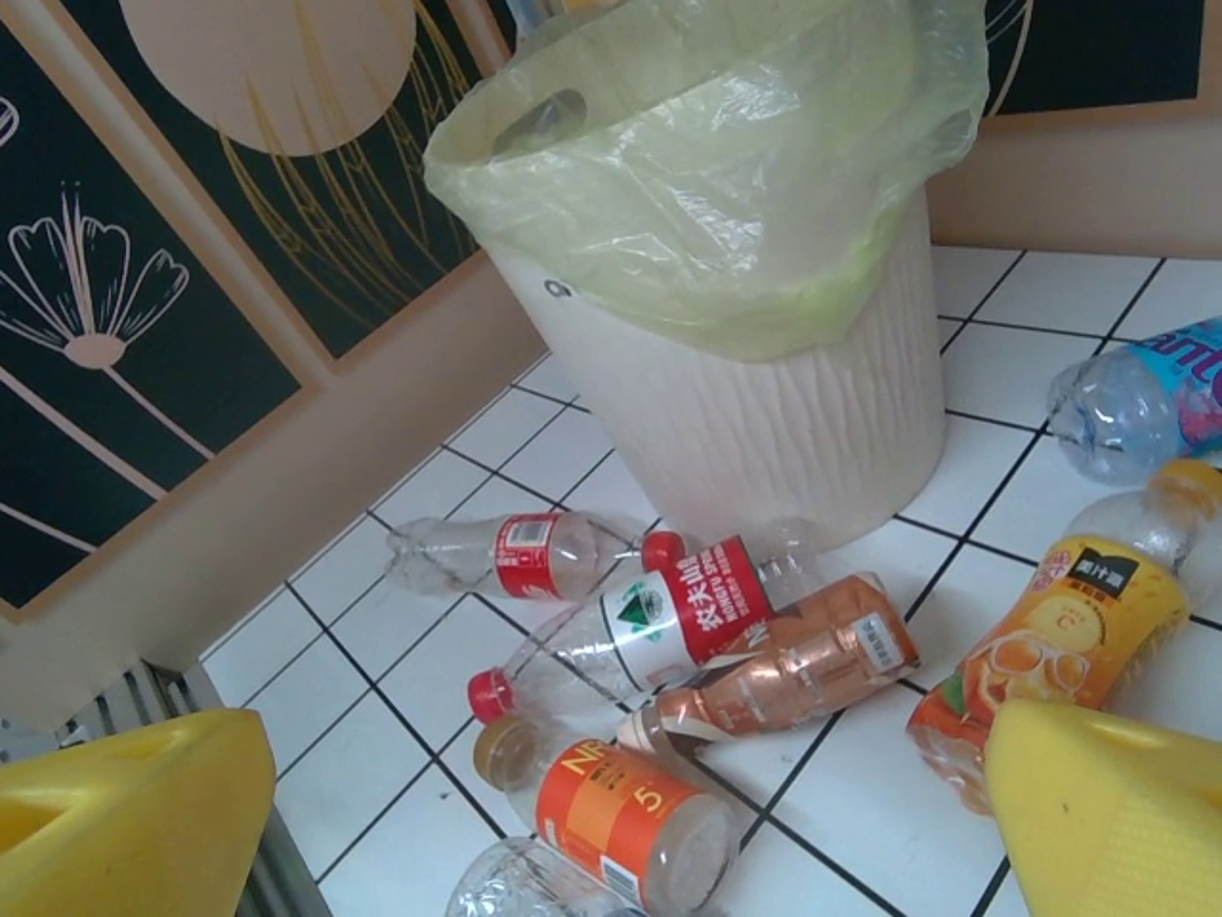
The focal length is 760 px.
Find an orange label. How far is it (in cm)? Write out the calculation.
Position in the image: (604, 810)
Endpoints: (583, 866), (638, 757)
Apparent size = √((638 − 583)² + (866 − 757)²) = 122 px
Physical size ≈ 5.5 cm
Distance from the camera = focal length × physical size ÷ apparent size = 760 × 5.5 ÷ 122 = 34.3 cm
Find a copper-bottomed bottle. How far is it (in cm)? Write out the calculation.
Position in the image: (837, 644)
Endpoints: (649, 751), (896, 614)
Apparent size = √((896 − 649)² + (751 − 614)²) = 282 px
Physical size ≈ 14.7 cm
Distance from the camera = focal length × physical size ÷ apparent size = 760 × 14.7 ÷ 282 = 39.6 cm
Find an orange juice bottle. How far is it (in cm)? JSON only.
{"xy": [1135, 562], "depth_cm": 33.3}
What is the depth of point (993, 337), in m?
0.56
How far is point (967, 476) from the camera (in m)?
0.48
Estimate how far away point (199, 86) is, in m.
0.64
